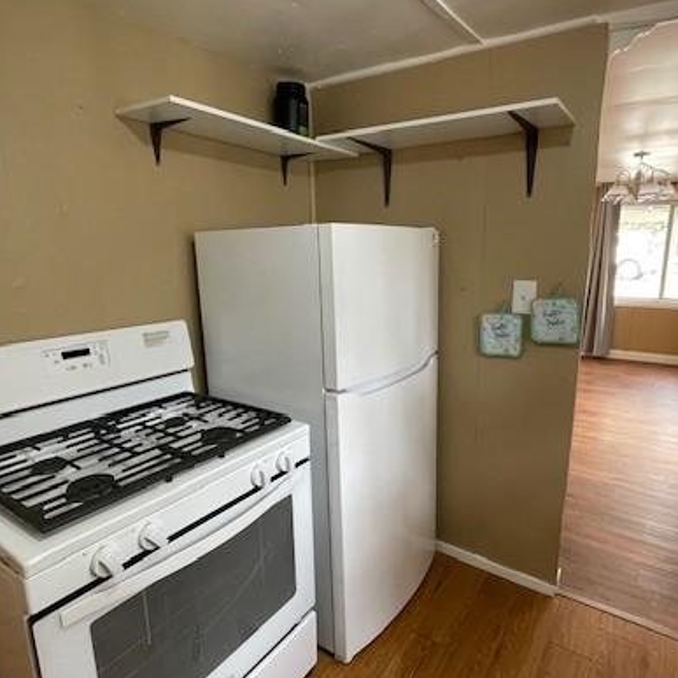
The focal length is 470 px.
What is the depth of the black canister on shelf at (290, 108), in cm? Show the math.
Edges: (291, 80), (291, 132)
Physical size: about 21.0 cm
Size in the image = 132 - 80 = 52 px
Depth = focal length * physical size / size in the image = 470 * 21.0 / 52 = 189.8 cm
